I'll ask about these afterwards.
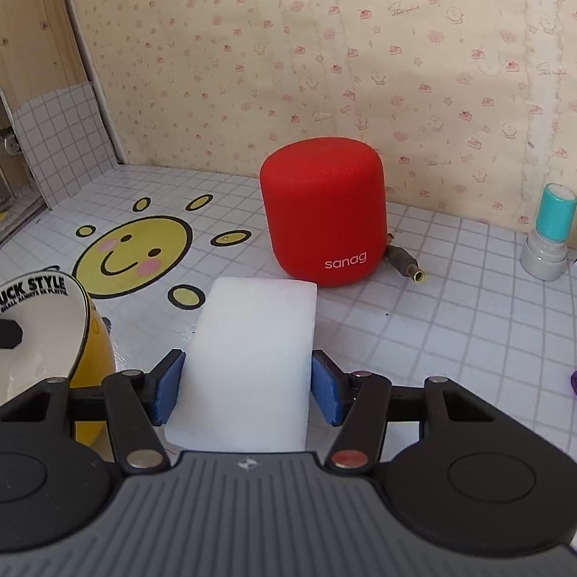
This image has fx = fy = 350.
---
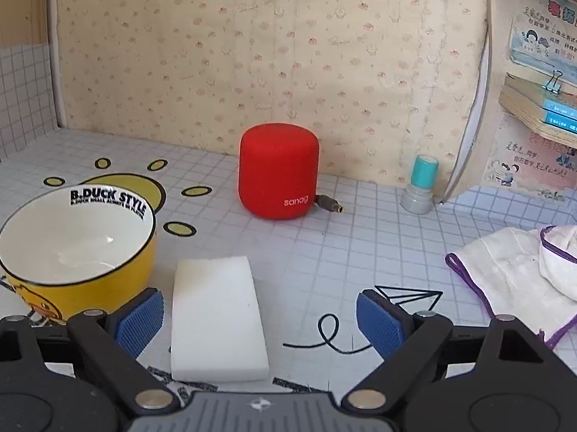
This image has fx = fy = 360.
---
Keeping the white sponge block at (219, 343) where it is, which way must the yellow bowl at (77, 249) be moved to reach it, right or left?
right

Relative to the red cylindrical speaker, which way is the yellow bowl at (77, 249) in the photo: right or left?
left

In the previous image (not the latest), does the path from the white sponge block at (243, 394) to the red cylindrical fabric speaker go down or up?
up

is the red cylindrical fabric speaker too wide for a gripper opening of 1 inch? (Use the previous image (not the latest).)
yes

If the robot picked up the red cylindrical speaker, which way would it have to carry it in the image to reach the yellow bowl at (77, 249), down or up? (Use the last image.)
down

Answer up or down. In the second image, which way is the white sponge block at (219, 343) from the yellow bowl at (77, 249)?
down

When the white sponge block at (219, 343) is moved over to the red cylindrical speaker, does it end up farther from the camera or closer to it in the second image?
farther

